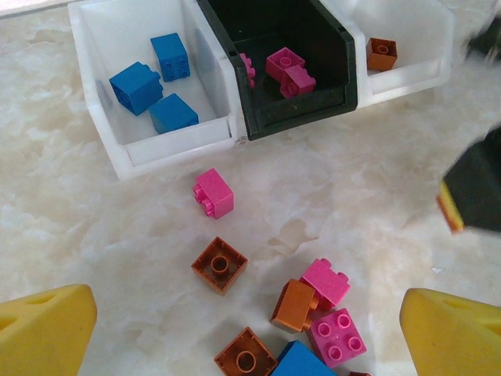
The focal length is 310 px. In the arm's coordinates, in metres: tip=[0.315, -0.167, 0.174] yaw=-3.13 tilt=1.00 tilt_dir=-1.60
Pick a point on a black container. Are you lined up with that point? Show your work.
Black container: at (253, 27)
Going straight down, the gripper lands at: (233, 343)
Gap right in the picture ≈ 0.014 m
Gap up in the picture ≈ 0.351 m
Picture right, in the arm's axes = (cos(yaw), sin(yaw)) = (cos(-3.13), sin(-3.13)) = (-1.000, -0.012)
Picture up, in the arm's axes = (-sin(yaw), cos(yaw)) = (0.012, -1.000)
Move = gap right * picture right + gap up * picture up = 0.014 * (-1.000, -0.012) + 0.351 * (0.012, -1.000) = (-0.010, -0.351) m
New position = tip + move = (0.315, -0.167) + (-0.010, -0.351) = (0.305, -0.518) m
Length of the move = sqrt((-0.010)^2 + (-0.351)^2) = 0.351 m
Lined up (within 0.02 m)? 0.351 >= 0.02, so no
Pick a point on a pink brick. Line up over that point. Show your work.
Pink brick: at (213, 192)
Going straight down, the gripper lands at: (233, 343)
Gap right in the picture ≈ -0.020 m
Gap up in the picture ≈ 0.112 m
Picture right, in the arm's axes = (cos(yaw), sin(yaw)) = (cos(-3.13), sin(-3.13)) = (-1.000, -0.012)
Picture up, in the arm's axes = (-sin(yaw), cos(yaw)) = (0.012, -1.000)
Move = gap right * picture right + gap up * picture up = -0.020 * (-1.000, -0.012) + 0.112 * (0.012, -1.000) = (0.021, -0.112) m
New position = tip + move = (0.315, -0.167) + (0.021, -0.112) = (0.336, -0.279) m
Length of the move = sqrt(0.021^2 + (-0.112)^2) = 0.114 m
Lined up before moving (within 0.02 m)? 0.114 >= 0.02, so no
